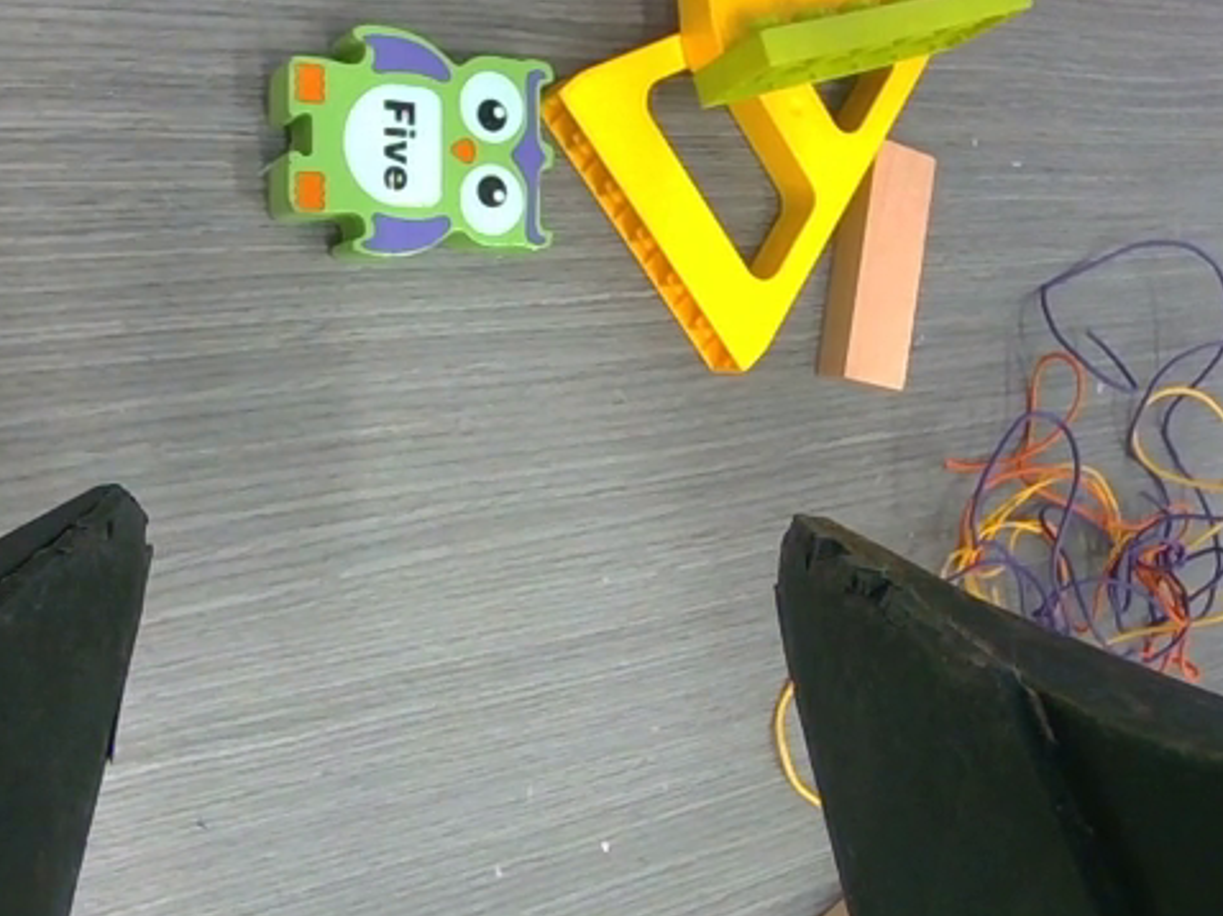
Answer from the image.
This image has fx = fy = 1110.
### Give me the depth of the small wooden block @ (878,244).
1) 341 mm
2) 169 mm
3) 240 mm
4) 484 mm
1

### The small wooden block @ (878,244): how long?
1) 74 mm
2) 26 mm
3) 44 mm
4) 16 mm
1

